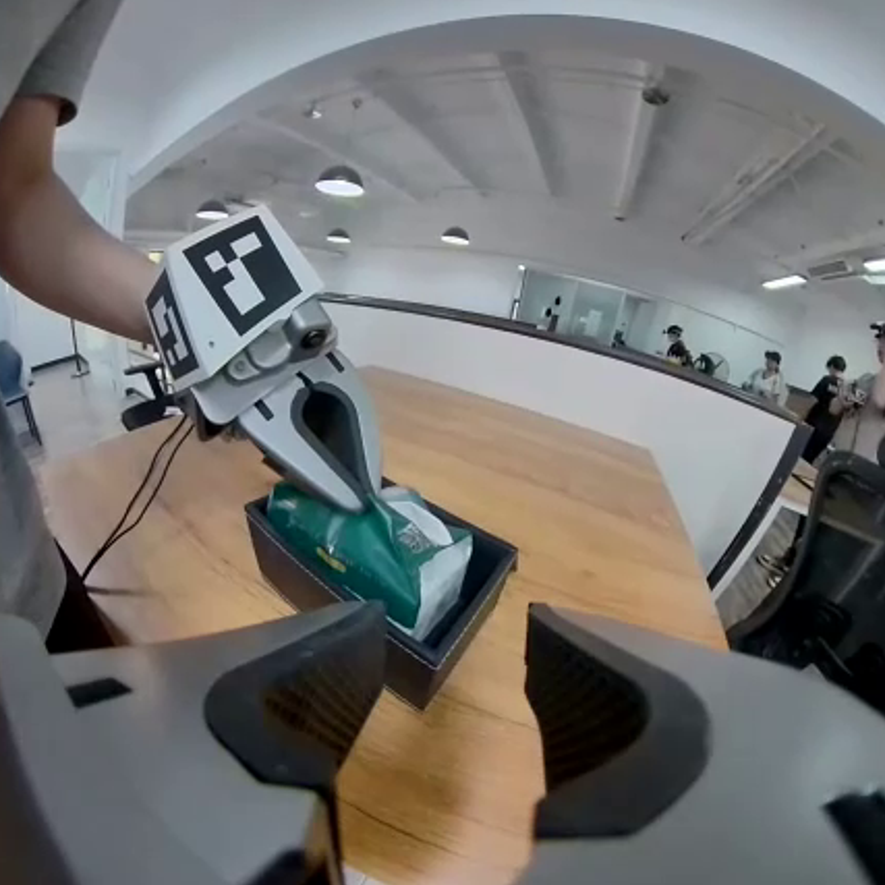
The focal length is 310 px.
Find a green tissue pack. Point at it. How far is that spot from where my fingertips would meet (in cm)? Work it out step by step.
Where the fingertips would meet: at (447, 599), depth ≈ 10.7 cm
Green tissue pack: at (359, 548), depth ≈ 19.7 cm
Ahead = object depth − fingertip depth = 19.7 − 10.7 = 9.0 cm
Right of the fingertips ≈ -6.4 cm
Down from the fingertips ≈ 1.1 cm
Straight-line distance = √(ahead² + right² + down²) = √(9.0² + (-6.4)² + 1.1²) = 11.1 cm
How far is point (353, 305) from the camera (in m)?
1.11
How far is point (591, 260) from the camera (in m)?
4.95
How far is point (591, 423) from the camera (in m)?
0.96
